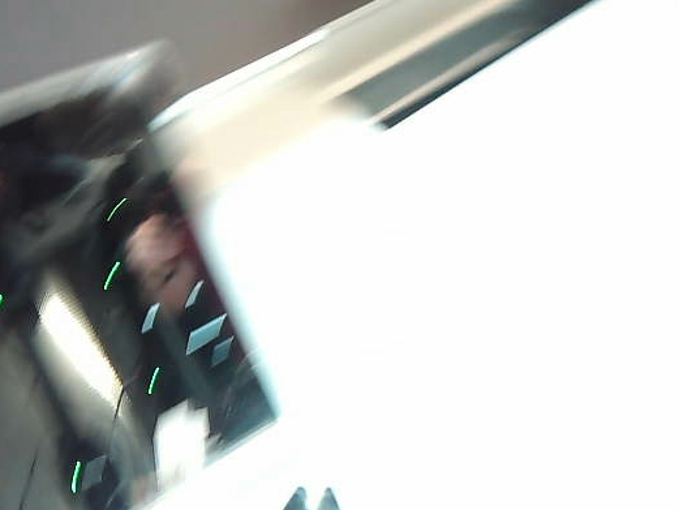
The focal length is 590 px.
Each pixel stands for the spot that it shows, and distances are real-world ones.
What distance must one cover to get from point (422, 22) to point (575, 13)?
167 mm

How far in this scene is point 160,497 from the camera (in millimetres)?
369

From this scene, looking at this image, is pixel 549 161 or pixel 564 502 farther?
pixel 549 161

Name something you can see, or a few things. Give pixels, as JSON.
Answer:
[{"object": "mirror", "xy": [90, 337]}]

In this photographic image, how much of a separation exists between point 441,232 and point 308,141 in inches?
5.89

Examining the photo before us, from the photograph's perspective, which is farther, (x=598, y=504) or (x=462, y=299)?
(x=462, y=299)

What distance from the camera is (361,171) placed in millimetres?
511

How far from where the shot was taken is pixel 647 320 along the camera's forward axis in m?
0.429

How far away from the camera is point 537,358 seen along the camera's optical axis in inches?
16.27

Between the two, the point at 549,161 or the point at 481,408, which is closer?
the point at 481,408

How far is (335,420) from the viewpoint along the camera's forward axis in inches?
15.44

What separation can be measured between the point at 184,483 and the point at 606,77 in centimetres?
51.8

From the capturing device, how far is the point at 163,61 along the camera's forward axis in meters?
0.487

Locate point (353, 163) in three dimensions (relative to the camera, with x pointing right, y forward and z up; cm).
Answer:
(1.3, 51.6, 7.9)

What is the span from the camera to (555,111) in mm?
548

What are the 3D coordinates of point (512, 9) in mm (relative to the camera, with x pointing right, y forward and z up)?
(186, 633, 262)

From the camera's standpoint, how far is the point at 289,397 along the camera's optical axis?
0.401 meters

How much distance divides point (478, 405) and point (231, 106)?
0.345m
